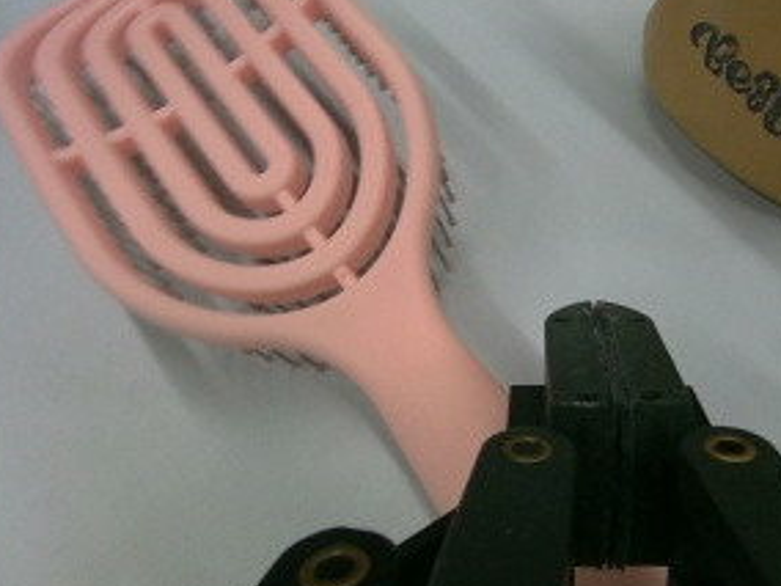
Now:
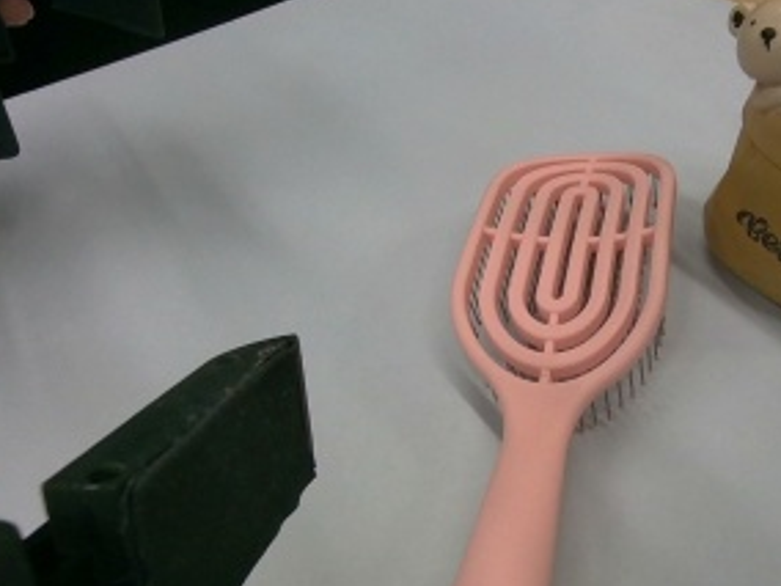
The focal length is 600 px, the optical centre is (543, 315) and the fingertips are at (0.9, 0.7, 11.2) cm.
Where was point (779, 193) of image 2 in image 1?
out of view
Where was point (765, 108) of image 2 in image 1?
out of view
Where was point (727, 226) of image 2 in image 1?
[675, 50]
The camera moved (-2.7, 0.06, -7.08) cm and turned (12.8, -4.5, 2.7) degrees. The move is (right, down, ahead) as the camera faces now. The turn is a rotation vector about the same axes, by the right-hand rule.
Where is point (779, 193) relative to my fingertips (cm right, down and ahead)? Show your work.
Match in image 1: out of view, so can't triangulate
Depth by eye ≈ 19.2 cm
Right of the camera = (x - centre x) · depth / focal length = (779 - 543) · 19.2 / 600 = 7.6 cm
Down from the camera = (y - centre y) · depth / focal length = (193 - 315) · 19.2 / 600 = -3.9 cm
Offset = (right, down, depth) - fingertips = (7.6, -3.9, 19.2) - (0.9, 0.7, 11.2) = (6.7, -4.6, 8.0) cm
Between the fingers? no
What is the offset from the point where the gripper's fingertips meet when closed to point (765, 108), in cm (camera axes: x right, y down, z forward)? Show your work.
Match in image 1: out of view, so can't triangulate
Depth by eye ≈ 18.2 cm
Right of the camera = (x - centre x) · depth / focal length = (765 - 543) · 18.2 / 600 = 6.7 cm
Down from the camera = (y - centre y) · depth / focal length = (108 - 315) · 18.2 / 600 = -6.3 cm
Offset = (right, down, depth) - fingertips = (6.7, -6.3, 18.2) - (0.9, 0.7, 11.2) = (5.8, -7.0, 7.0) cm
Between the fingers? no
